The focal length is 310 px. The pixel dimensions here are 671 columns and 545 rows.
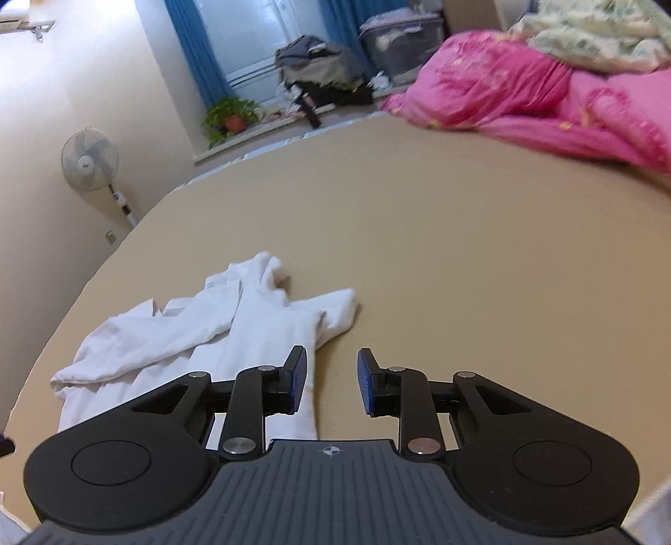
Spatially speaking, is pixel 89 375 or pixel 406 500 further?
pixel 89 375

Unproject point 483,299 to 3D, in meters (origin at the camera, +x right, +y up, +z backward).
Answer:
(0.161, -0.021, -0.309)

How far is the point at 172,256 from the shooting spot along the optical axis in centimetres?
67.7

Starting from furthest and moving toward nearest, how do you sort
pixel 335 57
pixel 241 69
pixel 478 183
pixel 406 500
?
1. pixel 241 69
2. pixel 335 57
3. pixel 478 183
4. pixel 406 500

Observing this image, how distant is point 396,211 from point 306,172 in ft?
1.362

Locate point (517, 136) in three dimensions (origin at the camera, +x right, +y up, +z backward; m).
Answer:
(0.448, 0.350, -0.608)

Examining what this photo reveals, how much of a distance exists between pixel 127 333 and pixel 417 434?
51.4 cm

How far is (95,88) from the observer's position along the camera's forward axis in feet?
4.401

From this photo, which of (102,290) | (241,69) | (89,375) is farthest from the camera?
(241,69)

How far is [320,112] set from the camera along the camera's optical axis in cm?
168.8

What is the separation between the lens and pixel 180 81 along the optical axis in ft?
5.480

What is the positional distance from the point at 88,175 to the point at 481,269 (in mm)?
2076

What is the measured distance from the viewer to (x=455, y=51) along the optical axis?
2.613ft

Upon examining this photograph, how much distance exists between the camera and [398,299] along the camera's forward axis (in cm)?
35.1

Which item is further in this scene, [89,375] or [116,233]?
[116,233]

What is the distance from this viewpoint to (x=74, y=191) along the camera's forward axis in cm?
144.7

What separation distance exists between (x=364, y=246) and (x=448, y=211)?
0.150m

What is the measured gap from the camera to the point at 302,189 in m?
0.730

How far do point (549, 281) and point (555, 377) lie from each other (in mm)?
130

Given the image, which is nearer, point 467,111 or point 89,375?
point 89,375

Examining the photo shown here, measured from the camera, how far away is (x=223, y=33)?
5.880ft

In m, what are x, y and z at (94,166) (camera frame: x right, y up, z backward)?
(-1.446, 0.690, -1.406)

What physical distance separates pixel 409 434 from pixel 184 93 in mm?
2368
